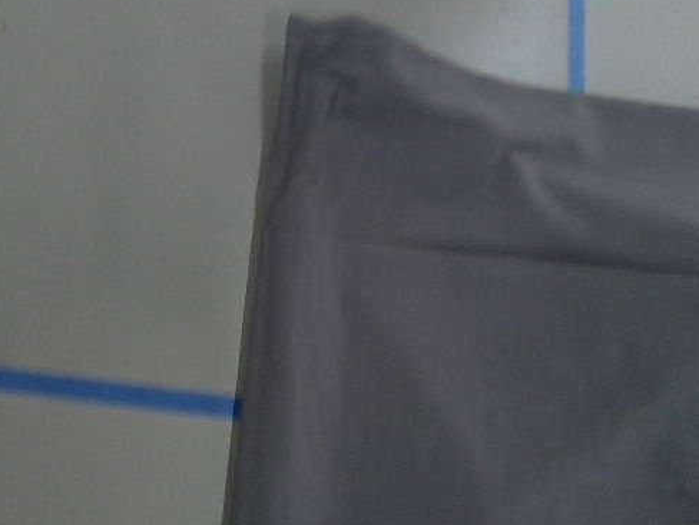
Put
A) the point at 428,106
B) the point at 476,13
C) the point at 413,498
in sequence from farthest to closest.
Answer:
the point at 476,13 → the point at 428,106 → the point at 413,498

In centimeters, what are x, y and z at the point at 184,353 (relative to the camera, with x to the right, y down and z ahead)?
(-7.2, 3.9, 28.4)

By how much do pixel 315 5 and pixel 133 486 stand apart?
0.247 meters

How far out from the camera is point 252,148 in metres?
0.316

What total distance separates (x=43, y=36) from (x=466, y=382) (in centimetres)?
25.2

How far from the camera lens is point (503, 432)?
0.310 m

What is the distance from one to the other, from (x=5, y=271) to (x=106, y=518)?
4.38 inches

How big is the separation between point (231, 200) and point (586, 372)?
19.0cm

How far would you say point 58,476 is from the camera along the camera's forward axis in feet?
0.852

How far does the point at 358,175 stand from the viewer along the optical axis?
0.326m

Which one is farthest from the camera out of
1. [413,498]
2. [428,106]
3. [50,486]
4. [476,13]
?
[476,13]

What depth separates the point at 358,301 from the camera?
1.008ft

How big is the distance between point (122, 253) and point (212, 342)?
5.6 cm

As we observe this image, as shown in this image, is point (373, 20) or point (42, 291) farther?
point (373, 20)

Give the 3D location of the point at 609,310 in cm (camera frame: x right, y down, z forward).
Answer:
(13.0, 2.4, 34.0)

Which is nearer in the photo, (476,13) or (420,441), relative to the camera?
(420,441)

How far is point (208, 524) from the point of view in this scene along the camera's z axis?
10.59 inches

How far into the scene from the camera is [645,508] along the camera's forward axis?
1.042 feet

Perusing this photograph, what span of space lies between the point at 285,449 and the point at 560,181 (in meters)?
0.196

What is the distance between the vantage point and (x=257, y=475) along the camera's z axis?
0.908 ft

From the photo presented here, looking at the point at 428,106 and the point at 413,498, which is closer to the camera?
the point at 413,498

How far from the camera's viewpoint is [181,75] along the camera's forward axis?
0.317 m

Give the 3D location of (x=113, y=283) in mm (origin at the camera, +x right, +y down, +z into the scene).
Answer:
(-102, 9, 285)
